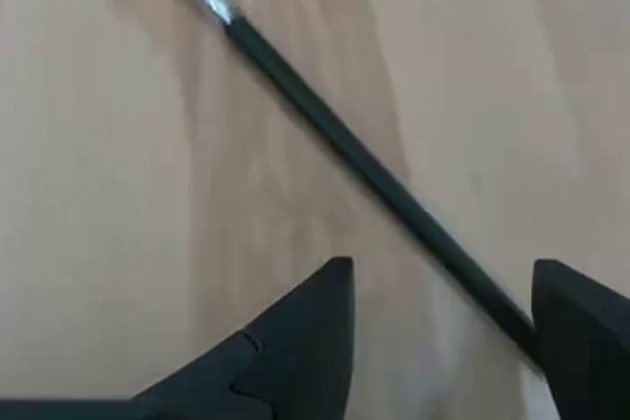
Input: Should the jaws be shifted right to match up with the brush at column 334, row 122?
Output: no
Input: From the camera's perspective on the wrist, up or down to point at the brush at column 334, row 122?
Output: up
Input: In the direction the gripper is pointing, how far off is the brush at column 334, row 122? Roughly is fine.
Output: 30 millimetres
